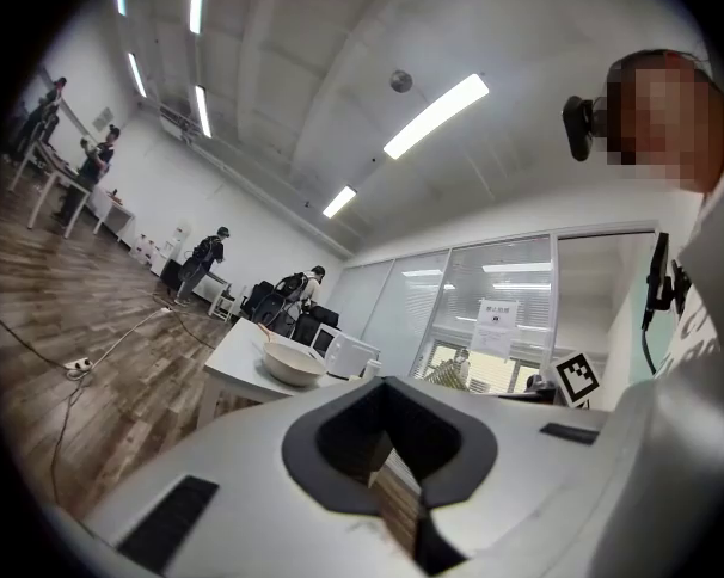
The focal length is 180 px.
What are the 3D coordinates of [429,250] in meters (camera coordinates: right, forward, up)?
(0.941, 2.376, 0.548)

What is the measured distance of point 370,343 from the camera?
2.381 metres

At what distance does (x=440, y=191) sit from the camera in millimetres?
2684

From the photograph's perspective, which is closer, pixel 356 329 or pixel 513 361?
pixel 513 361

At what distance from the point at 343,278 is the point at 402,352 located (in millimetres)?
3052

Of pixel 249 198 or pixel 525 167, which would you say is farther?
pixel 249 198

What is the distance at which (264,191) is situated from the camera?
3.576 m

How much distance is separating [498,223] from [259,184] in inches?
186.22

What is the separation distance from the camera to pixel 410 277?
8.010ft

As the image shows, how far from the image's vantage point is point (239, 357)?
25.61 inches

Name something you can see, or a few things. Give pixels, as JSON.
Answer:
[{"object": "pan", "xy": [292, 363]}]

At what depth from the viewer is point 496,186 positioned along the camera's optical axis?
74.00 inches

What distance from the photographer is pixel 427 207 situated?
3.058 metres

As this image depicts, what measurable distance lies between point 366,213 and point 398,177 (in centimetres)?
137.6

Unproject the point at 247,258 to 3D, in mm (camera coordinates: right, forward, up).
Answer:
(-2665, 3836, 701)

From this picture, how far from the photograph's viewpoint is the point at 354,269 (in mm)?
4379

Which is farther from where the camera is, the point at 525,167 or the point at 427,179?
the point at 427,179

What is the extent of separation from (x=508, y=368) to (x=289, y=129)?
15.355 ft
